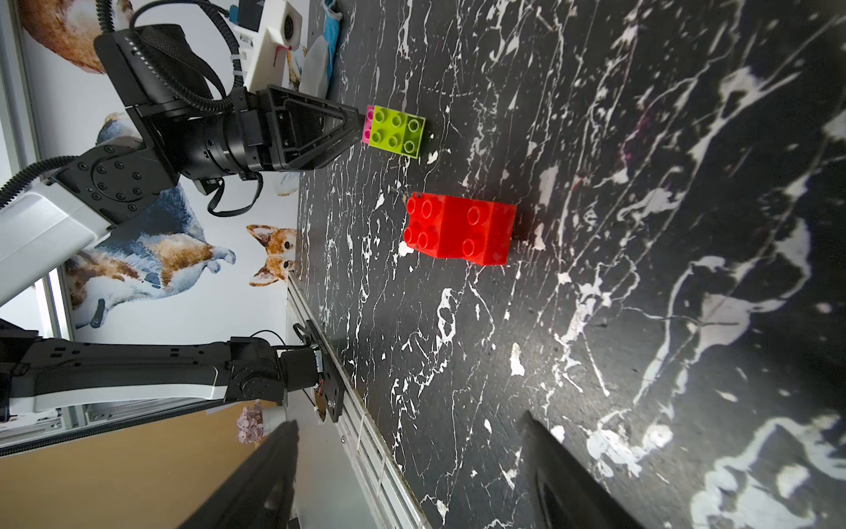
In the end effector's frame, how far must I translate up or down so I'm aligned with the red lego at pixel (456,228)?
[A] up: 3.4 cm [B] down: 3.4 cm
[A]
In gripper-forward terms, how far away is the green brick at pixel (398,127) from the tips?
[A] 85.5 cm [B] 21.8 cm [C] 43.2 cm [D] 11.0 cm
[B]
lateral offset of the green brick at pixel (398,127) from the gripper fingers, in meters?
Left: 0.014 m
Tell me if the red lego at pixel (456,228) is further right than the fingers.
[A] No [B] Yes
[B]
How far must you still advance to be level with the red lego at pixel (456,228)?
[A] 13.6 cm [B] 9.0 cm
[B]
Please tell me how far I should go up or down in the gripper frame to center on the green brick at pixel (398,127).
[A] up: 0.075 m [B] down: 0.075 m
[A]
